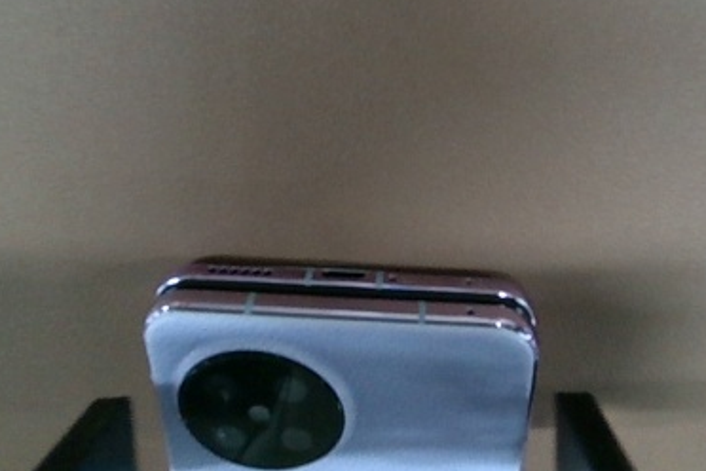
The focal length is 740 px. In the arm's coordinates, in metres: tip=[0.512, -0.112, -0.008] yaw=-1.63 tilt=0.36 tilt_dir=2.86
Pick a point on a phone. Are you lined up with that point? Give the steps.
Phone: pixel (336, 445)
Spot straight below the gripper: (345, 409)
Error right in the picture ≈ 0.000 m
Error up in the picture ≈ 0.006 m, after correcting for the viewing angle (in raw pixels, the point is below the landing spot)
Picture right, in the arm's axes = (cos(yaw), sin(yaw)) = (cos(-1.63), sin(-1.63)) = (-0.059, -0.998)
Picture up, in the arm's axes = (-sin(yaw), cos(yaw)) = (0.998, -0.059)
Move = error right × picture right + error up × picture up = 0.000 × (-0.059, -0.998) + 0.006 × (0.998, -0.059) = (0.006, 0.000) m
Goal = tip + move = (0.512, -0.112) + (0.006, 0.000) = (0.518, -0.112) m
Length of the move = √(0.006² + 0.000²) = 0.006 m
Lined up (within 0.02 m)? 0.006 < 0.02, so yes
